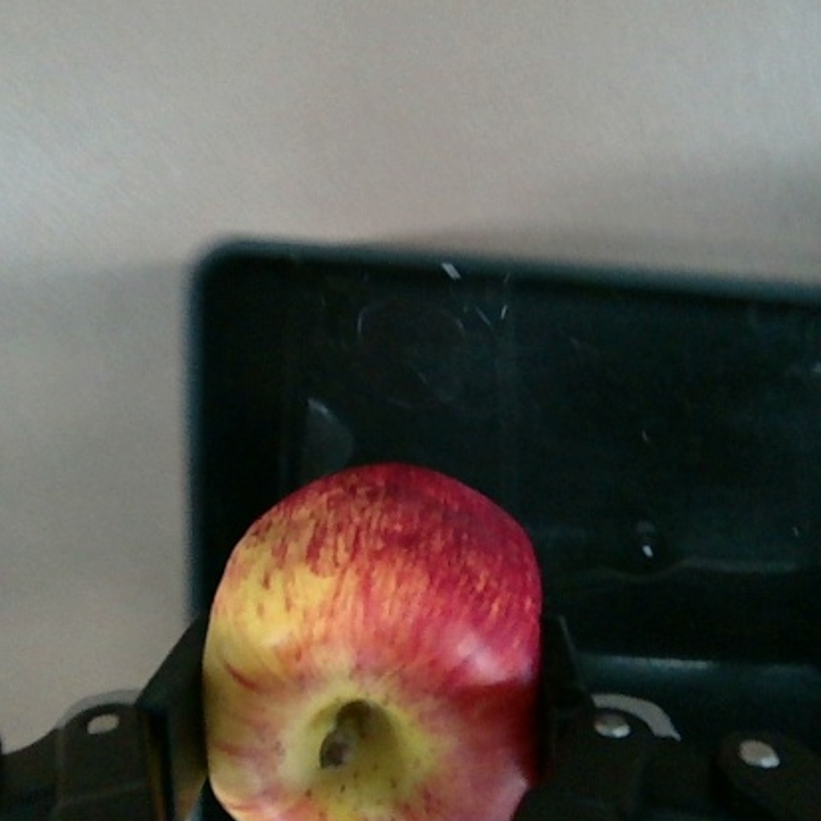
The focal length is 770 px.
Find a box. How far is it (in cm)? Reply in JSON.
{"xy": [780, 490], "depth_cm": 31.1}
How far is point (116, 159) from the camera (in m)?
0.281
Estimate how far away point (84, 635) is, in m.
0.331
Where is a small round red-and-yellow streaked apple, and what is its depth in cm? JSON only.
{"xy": [373, 643], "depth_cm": 12.2}
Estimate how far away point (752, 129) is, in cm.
27.7
